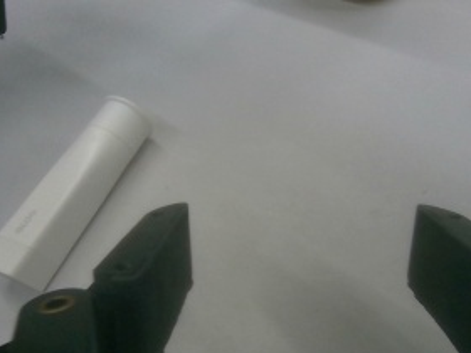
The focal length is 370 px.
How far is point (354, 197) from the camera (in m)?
0.15
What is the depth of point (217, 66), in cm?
21.7
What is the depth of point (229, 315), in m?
0.13
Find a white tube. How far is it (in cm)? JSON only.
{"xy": [24, 254], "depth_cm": 13.4}
